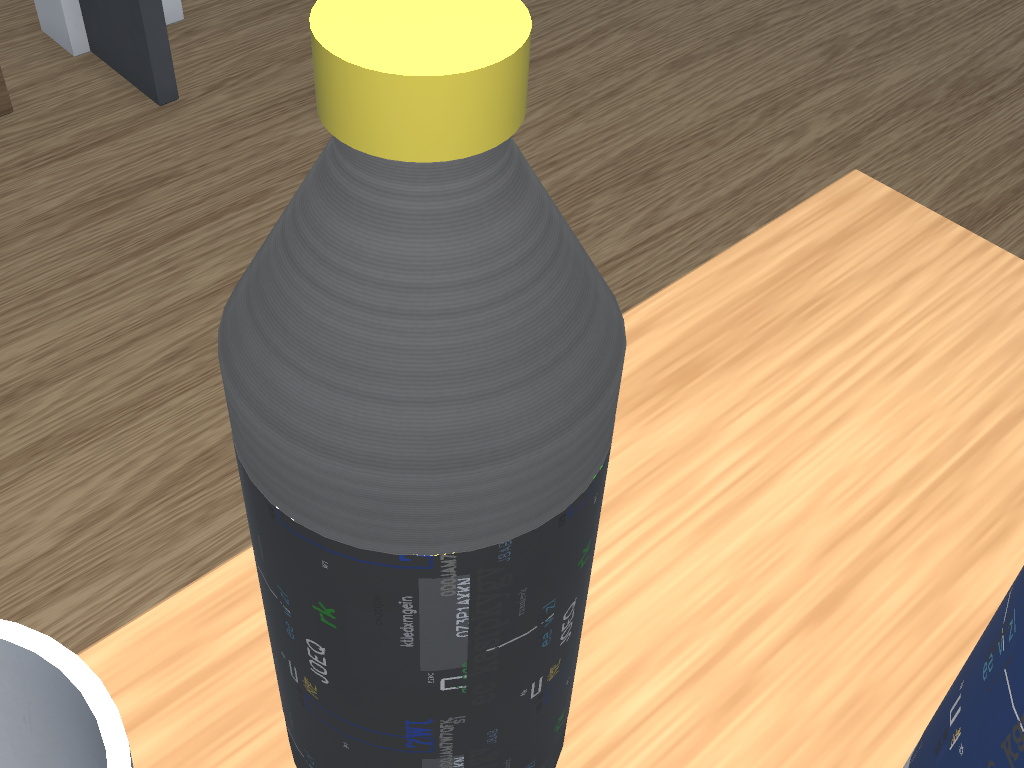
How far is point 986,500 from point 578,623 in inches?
6.62

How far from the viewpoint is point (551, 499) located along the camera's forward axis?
0.188m

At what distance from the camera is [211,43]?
1.939 meters

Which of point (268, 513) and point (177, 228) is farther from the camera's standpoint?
point (177, 228)

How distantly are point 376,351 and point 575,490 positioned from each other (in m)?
0.045

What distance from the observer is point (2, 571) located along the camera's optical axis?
117.9 centimetres

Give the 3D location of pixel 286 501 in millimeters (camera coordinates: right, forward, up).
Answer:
(-36, 187, -19)

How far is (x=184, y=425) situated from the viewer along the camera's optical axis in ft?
4.368

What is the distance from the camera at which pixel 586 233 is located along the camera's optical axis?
1620mm

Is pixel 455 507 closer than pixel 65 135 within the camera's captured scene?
Yes

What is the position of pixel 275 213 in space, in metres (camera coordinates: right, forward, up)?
(-0.330, 1.620, 0.238)

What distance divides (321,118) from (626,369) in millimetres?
228

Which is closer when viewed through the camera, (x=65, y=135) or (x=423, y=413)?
(x=423, y=413)

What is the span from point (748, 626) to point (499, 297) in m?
0.173

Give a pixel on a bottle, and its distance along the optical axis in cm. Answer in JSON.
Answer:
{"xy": [422, 405], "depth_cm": 17.0}

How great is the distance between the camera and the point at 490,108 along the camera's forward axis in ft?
0.506

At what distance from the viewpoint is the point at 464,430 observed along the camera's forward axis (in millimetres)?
172

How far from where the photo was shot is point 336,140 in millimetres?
165
